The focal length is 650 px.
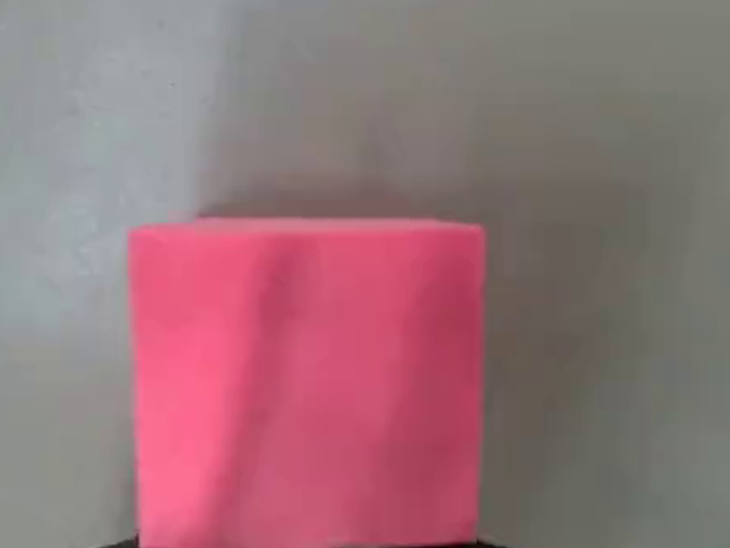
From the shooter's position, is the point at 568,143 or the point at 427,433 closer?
the point at 427,433

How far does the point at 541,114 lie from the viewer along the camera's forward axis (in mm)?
172

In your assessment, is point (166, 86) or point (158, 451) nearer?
point (158, 451)

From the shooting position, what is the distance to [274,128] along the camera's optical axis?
166mm

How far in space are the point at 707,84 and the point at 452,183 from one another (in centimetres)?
7.5

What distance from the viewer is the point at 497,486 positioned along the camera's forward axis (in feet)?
0.600

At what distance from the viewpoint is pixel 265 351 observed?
103 mm

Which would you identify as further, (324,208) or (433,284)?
(324,208)

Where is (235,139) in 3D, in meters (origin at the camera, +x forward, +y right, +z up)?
(0.166, -0.033, 0.034)

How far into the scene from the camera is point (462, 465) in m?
0.108

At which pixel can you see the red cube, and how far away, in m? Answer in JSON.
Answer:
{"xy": [306, 386], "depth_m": 0.104}

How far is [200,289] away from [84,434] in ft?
0.311

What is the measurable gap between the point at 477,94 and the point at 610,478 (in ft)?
0.380

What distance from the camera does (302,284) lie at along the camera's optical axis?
102 mm

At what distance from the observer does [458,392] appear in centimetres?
10.7

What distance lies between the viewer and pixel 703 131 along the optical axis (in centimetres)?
17.7

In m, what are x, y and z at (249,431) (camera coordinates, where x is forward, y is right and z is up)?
(0.104, -0.019, -0.025)

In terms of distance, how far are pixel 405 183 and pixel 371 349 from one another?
0.077 meters
